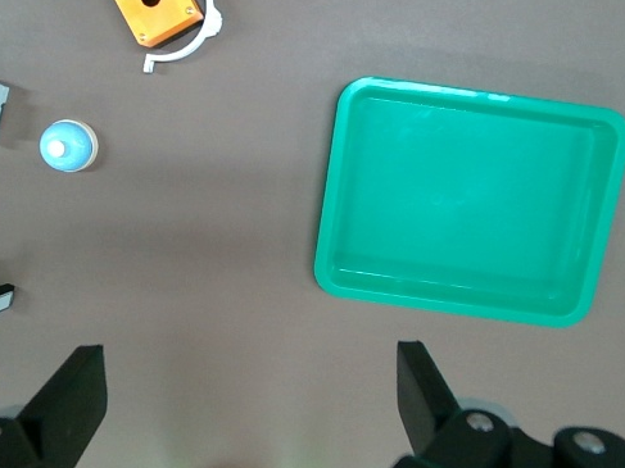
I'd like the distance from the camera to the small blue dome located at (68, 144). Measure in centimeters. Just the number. 57.0
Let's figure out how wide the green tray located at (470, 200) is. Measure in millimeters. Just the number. 329
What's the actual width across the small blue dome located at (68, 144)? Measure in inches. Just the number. 2.4
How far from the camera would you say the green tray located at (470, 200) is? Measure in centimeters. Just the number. 59.4
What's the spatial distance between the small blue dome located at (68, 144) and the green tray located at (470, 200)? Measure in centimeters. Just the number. 47.7
